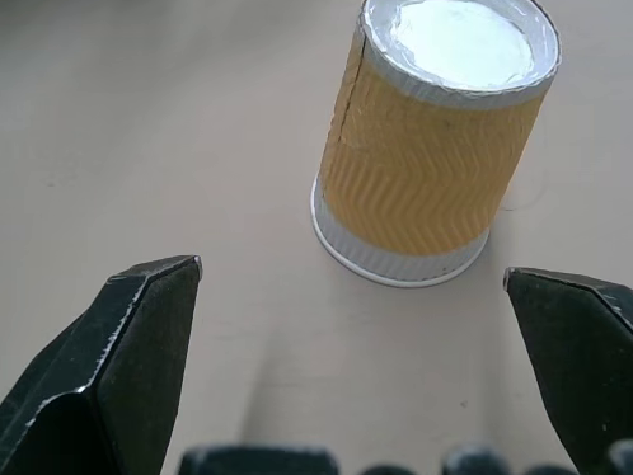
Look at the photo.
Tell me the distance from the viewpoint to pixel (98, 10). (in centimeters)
Maybe 24.4 centimeters.
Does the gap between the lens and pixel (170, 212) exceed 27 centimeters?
Nope.
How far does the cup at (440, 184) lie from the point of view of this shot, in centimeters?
About 14.1 centimeters from the camera.
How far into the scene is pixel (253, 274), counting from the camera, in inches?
It's about 6.9 inches away.
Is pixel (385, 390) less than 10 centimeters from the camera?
Nope.
